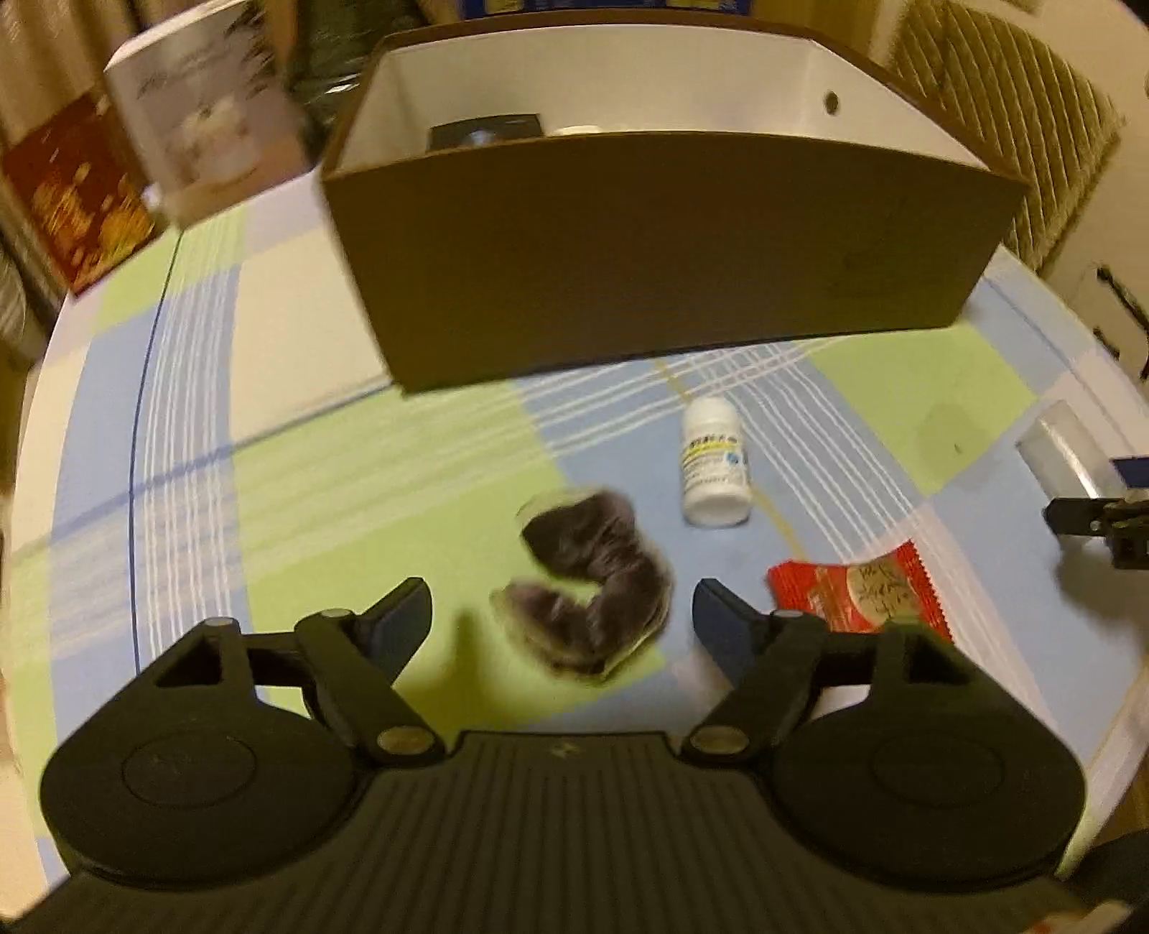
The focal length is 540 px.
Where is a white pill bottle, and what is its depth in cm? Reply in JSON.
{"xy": [716, 471], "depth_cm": 19.5}
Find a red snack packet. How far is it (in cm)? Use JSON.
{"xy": [855, 598], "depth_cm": 16.1}
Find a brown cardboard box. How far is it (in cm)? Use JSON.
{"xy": [763, 190], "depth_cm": 18.1}
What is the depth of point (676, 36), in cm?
30.7
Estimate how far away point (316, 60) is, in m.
0.300
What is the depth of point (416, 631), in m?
0.129
